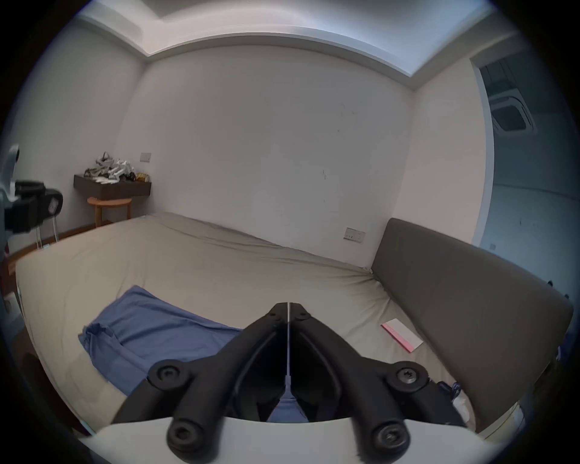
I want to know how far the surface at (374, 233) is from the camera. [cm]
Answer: The surface at (374, 233) sits about 136.9 centimetres away.
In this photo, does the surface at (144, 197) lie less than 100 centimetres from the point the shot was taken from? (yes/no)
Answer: No.
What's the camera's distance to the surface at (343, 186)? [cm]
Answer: Approximately 129.3 centimetres.
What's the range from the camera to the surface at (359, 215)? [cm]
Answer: About 134.1 centimetres.
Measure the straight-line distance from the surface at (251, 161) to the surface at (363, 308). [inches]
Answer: Close to 50.6 inches.
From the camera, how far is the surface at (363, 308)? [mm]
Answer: Its depth is about 793 millimetres.
